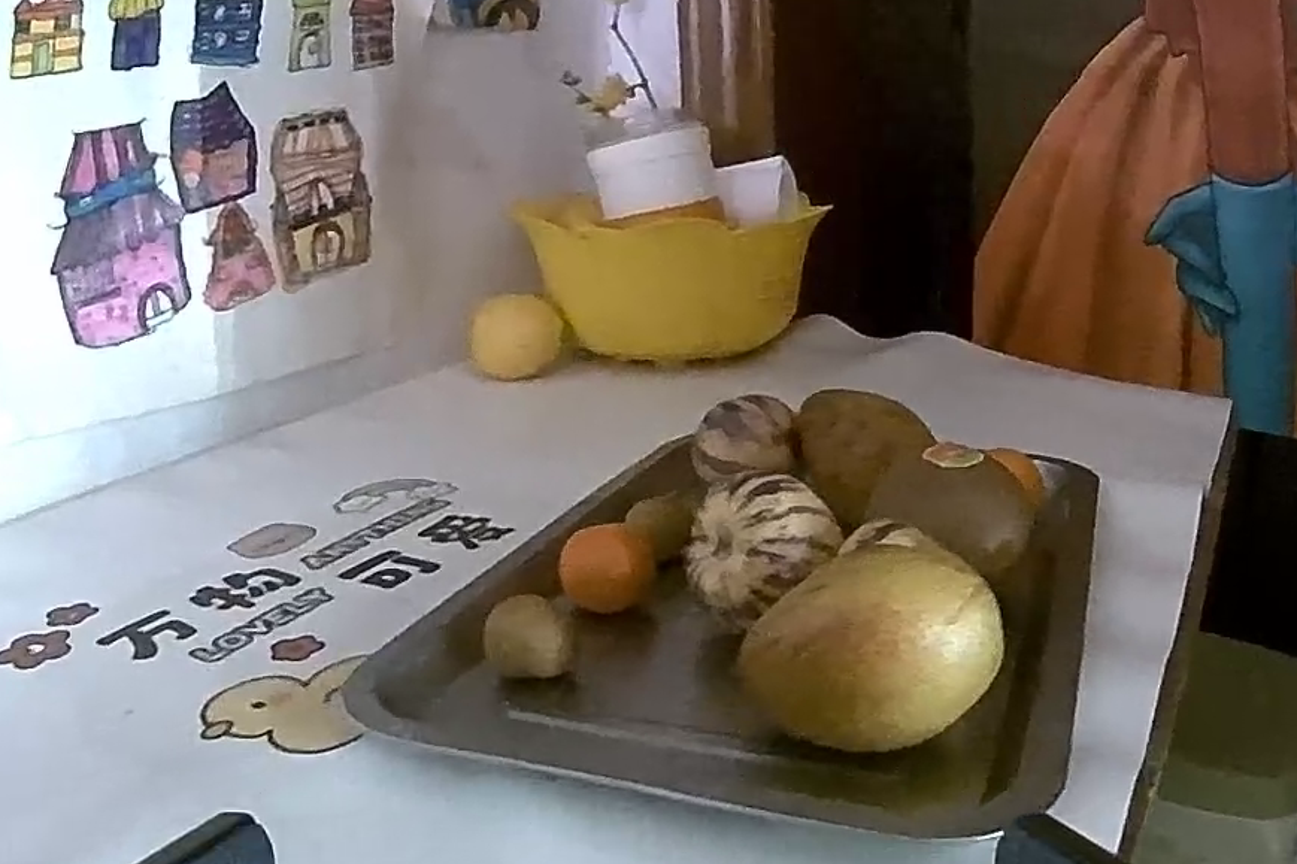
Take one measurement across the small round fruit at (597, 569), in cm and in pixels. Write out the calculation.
Real span ≈ 3.3 cm
Edge pixels: (560, 569), (655, 569)
Span in the image = 655 - 560 = 95 px
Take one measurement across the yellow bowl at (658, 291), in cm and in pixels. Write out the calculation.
Real span ≈ 17.0 cm
Edge pixels: (541, 277), (801, 285)
Span in the image = √((801 - 541)² + (285 - 277)²) = 260 px
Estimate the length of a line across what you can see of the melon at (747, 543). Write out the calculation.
Real span ≈ 5.1 cm
Edge pixels: (691, 591), (812, 491)
Span in the image = √((812 - 691)² + (591 - 491)²) = 157 px
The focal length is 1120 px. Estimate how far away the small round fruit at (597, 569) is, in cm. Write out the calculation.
Depth = focal length · real span / span in the image = 1120 · 3.3 / 95 = 38.9 cm
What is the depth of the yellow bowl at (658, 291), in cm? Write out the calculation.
Depth = focal length · real span / span in the image = 1120 · 17.0 / 260 = 73.2 cm
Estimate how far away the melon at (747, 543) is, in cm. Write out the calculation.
Depth = focal length · real span / span in the image = 1120 · 5.1 / 157 = 36.4 cm
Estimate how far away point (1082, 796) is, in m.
0.274
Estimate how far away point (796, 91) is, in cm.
81.4
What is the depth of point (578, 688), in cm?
34.6
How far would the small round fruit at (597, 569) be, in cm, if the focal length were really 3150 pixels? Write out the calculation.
Depth = focal length · real span / span in the image = 3150 · 3.3 / 95 = 109.4 cm
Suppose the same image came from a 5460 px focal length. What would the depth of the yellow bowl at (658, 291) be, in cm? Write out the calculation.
Depth = focal length · real span / span in the image = 5460 · 17.0 / 260 = 357.0 cm
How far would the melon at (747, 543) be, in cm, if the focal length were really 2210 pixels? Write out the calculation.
Depth = focal length · real span / span in the image = 2210 · 5.1 / 157 = 71.8 cm
